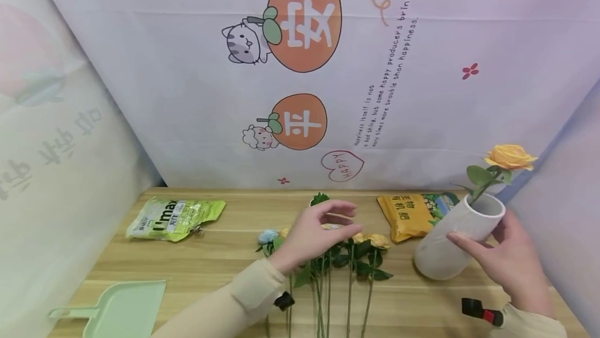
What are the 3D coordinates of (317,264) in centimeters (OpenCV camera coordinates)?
(3.7, 22.3, 55.1)

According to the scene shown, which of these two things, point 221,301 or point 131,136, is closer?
point 221,301

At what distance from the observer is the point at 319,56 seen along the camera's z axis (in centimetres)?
47.0

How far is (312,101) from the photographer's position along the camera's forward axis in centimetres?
54.2

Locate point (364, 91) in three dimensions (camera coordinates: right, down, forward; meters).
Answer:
(0.127, -0.169, 0.519)

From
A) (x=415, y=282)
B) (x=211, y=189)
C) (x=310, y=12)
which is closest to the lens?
(x=310, y=12)

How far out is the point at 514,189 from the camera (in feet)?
2.335

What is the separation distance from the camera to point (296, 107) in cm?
55.4

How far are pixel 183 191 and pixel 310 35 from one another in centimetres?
59.8

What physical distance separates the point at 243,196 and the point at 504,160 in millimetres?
605

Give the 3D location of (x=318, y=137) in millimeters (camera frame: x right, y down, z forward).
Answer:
(42, -81, 611)

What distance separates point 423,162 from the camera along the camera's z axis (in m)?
0.682

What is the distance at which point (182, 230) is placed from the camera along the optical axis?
63.7 centimetres

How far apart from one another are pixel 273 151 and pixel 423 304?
49.0 centimetres

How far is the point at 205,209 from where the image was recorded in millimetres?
678

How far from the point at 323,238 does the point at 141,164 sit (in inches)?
22.54

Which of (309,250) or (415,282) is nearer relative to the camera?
(309,250)

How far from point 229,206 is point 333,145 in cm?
34.0

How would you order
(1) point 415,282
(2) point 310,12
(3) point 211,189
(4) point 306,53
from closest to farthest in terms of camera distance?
1. (2) point 310,12
2. (4) point 306,53
3. (1) point 415,282
4. (3) point 211,189

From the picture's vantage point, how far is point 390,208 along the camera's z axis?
2.256ft

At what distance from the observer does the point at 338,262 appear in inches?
23.17

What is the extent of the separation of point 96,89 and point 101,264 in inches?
16.83
